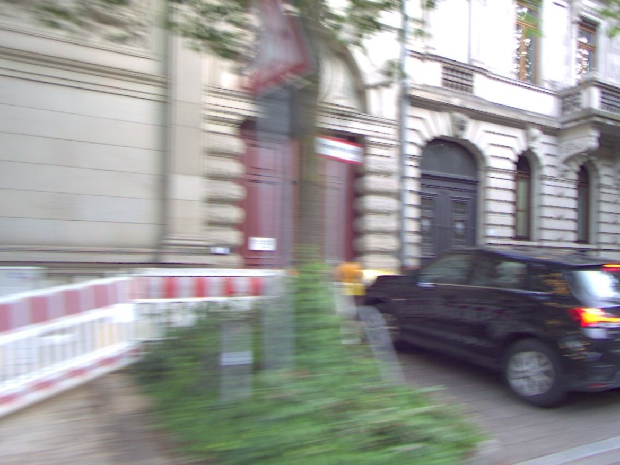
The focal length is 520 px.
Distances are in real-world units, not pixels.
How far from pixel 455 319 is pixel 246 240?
4194mm

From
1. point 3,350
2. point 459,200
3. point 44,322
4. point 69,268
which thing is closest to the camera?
point 3,350

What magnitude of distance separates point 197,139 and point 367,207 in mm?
3795

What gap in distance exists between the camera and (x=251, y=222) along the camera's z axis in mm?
10233

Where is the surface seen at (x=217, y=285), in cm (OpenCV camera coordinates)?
(-122, 67, 687)

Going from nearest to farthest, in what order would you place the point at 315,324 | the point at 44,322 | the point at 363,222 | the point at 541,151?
the point at 315,324, the point at 44,322, the point at 363,222, the point at 541,151

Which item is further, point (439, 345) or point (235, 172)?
point (235, 172)

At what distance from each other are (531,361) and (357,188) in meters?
6.23

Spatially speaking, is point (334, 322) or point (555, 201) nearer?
point (334, 322)

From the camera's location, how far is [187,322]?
612 cm

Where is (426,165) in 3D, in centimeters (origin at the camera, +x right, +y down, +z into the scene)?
(276, -152, 1247)

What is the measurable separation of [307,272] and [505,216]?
11.1m

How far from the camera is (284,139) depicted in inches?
137

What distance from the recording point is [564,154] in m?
13.8

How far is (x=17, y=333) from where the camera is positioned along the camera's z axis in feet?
15.4

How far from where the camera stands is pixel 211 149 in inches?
369

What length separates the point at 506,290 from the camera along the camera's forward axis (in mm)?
6889

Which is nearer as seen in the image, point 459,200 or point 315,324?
point 315,324

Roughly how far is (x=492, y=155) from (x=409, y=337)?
7.64m

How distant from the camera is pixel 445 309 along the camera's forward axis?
8.72m

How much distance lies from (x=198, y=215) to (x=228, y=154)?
1221mm

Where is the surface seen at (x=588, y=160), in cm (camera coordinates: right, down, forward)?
(810, -199, 1514)

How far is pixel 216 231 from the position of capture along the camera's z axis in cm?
939
